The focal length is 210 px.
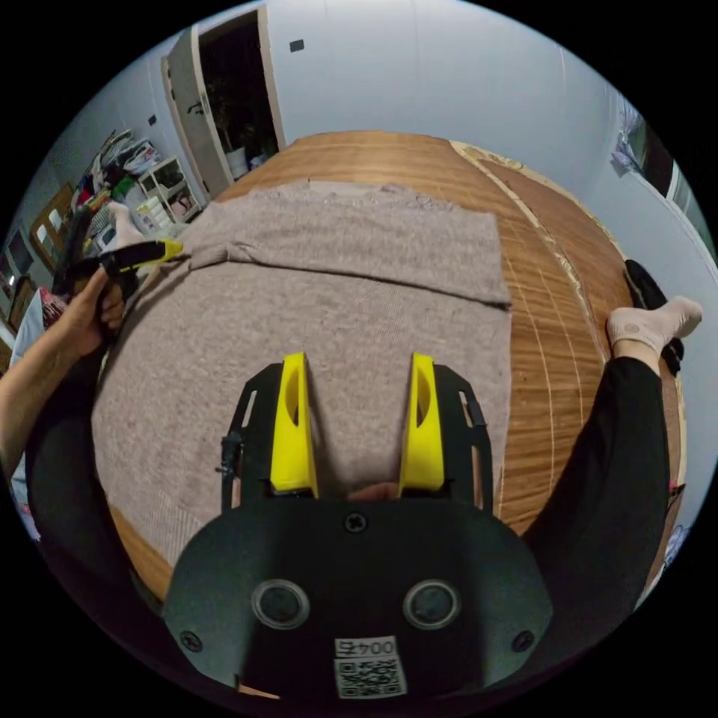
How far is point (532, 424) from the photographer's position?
14.2 centimetres

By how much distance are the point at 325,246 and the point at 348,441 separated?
215mm

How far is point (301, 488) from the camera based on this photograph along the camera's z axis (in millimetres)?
61

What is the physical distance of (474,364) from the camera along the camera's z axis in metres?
0.164

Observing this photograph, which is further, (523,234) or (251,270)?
(523,234)

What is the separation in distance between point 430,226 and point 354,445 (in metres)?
0.287

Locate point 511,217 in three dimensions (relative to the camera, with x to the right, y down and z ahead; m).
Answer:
(0.308, -0.289, 0.284)

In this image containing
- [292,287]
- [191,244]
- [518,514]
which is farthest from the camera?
[191,244]

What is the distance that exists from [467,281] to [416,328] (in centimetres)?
9.4

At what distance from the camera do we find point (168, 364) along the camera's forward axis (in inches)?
6.71

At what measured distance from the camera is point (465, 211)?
27.0cm

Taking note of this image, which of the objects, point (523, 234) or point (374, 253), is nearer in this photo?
point (374, 253)

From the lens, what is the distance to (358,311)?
0.187 metres

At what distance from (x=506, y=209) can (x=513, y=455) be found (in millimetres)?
467

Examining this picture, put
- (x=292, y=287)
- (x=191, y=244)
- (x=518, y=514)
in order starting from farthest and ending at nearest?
(x=191, y=244)
(x=292, y=287)
(x=518, y=514)

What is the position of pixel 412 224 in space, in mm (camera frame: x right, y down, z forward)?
(78, -192, 245)

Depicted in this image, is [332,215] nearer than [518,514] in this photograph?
No

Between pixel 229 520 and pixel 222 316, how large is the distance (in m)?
0.206

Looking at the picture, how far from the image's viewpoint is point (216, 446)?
0.138 m

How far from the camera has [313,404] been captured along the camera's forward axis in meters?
0.154

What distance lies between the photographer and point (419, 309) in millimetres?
187

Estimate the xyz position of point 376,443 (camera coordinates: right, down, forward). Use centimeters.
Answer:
(1.5, 5.6, 14.1)

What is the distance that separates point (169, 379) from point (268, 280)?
0.497 ft
